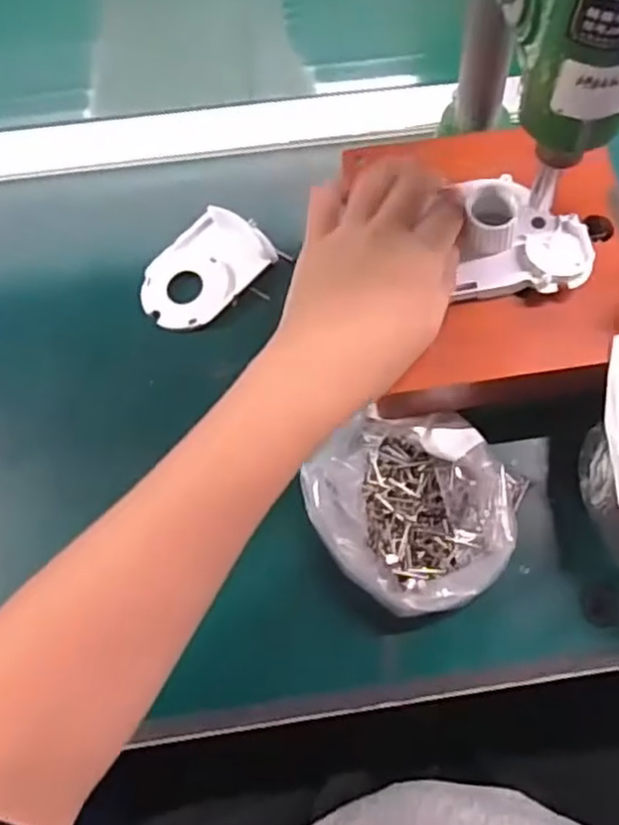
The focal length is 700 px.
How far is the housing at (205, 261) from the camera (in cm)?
43.9
